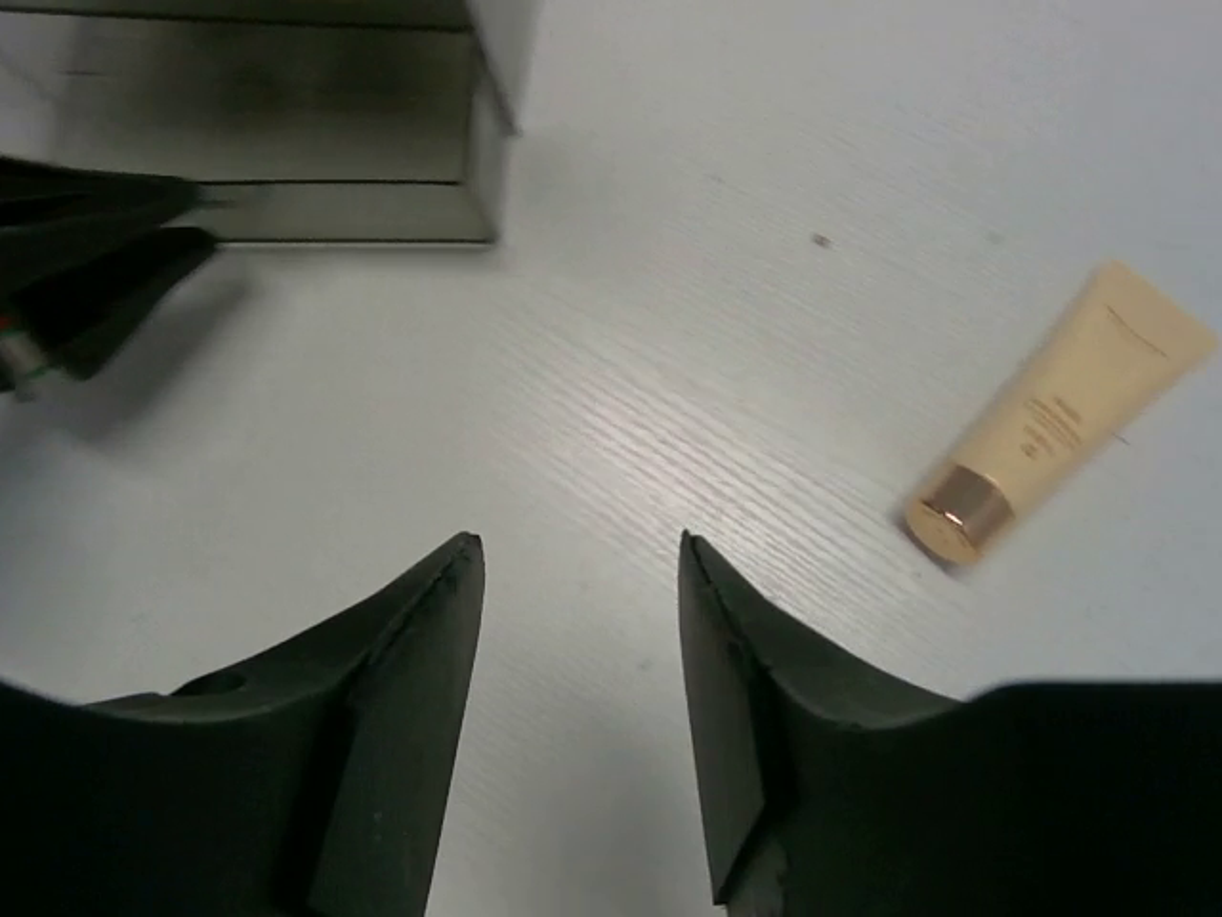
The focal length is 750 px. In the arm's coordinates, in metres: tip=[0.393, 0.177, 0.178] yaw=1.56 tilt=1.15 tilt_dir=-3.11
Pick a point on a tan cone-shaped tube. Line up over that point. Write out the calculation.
Tan cone-shaped tube: pixel (1058, 421)
Going straight down, the gripper lands at: (636, 614)
Gap right in the image ≈ 0.158 m
Gap up in the image ≈ 0.066 m
Image right, in the arm's axes = (cos(yaw), sin(yaw)) = (cos(1.56), sin(1.56)) = (0.011, 1.000)
Image up, in the arm's axes = (-sin(yaw), cos(yaw)) = (-1.000, 0.011)
Move = gap right * image right + gap up * image up = 0.158 * (0.011, 1.000) + 0.066 * (-1.000, 0.011) = (-0.064, 0.159) m
Goal = tip + move = (0.393, 0.177) + (-0.064, 0.159) = (0.329, 0.336) m
Length of the move = sqrt((-0.064)^2 + 0.159^2) = 0.171 m
Lined up before moving (within 0.02 m)? 0.171 >= 0.02, so no
